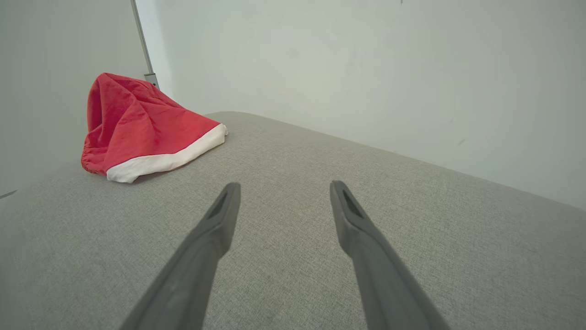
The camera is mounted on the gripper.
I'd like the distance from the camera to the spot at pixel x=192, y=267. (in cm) roughly 6.9 cm
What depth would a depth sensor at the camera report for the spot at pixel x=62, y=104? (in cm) roughly 76.1 cm
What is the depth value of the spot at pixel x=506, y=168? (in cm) roughly 44.2 cm
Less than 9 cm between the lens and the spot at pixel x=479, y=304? nope
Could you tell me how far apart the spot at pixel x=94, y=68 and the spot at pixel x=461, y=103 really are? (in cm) roughly 116.5 cm
